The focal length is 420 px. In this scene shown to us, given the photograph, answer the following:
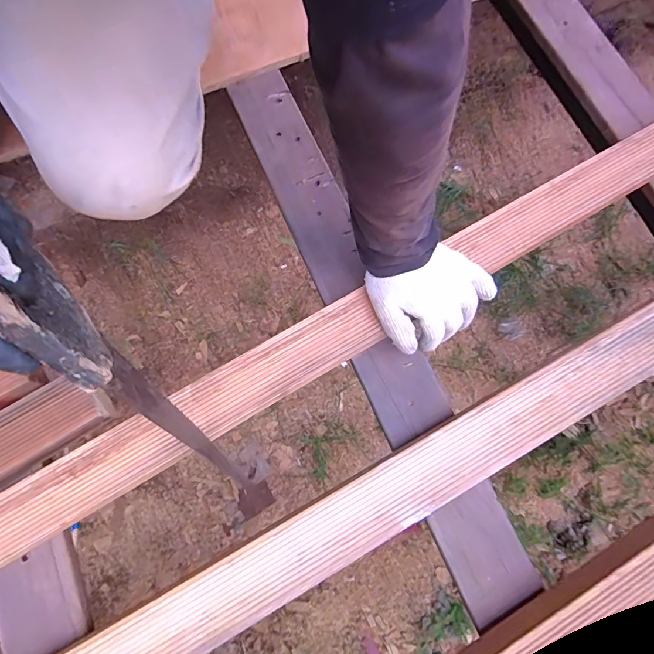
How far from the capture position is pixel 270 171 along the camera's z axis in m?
0.616

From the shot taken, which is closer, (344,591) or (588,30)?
(588,30)

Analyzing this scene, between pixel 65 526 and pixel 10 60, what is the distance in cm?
44.0

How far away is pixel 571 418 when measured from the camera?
48.5 centimetres

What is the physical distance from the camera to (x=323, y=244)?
581mm

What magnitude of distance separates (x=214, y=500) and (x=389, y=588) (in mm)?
563

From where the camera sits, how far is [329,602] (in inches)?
46.44

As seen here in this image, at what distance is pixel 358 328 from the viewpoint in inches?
20.00

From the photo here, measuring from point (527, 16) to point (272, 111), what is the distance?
1.526ft

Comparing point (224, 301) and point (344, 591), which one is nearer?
point (344, 591)

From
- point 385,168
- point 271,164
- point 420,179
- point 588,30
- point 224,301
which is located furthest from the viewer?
point 224,301

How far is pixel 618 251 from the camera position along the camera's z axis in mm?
1523

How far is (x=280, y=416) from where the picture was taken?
4.282 ft

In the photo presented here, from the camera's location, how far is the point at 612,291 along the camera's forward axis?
145.4 cm

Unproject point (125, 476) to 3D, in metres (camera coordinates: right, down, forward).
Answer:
(-0.224, 0.167, 0.465)

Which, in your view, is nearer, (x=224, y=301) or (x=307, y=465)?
(x=307, y=465)

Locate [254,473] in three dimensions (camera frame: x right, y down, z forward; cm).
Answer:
(-22.1, 44.3, 126.4)

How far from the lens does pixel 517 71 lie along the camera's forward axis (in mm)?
1669

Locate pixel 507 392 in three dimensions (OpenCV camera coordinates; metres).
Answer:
(0.211, 0.077, 0.488)

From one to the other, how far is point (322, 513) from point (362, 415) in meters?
0.859

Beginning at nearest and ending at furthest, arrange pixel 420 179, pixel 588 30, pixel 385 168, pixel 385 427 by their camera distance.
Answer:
pixel 385 168 < pixel 420 179 < pixel 385 427 < pixel 588 30

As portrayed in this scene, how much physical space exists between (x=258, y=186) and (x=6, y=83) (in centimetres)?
125.8

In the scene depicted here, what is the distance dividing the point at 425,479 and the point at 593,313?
121.7 centimetres
